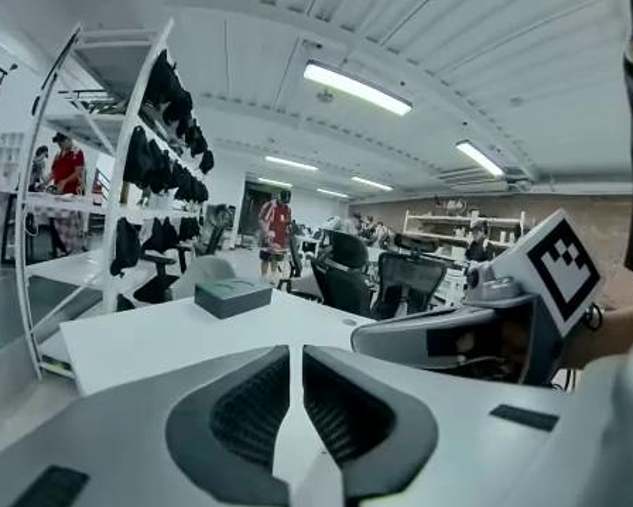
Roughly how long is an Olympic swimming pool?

50 metres

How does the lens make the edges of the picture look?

The wide-angle lens makes the scene look curved and stretched toward the edges.

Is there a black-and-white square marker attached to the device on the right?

Yes, a black-and-white square marker is on the device at the right.

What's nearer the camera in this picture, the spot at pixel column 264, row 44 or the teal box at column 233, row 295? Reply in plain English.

Looking at the spot at pixel column 264, row 44 and the teal box at column 233, row 295, the camera sits closer to the teal box at column 233, row 295.

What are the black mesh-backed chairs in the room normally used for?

Sitting at a desk

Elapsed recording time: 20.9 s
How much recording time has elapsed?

The elapsed recording time is 20.9 seconds.

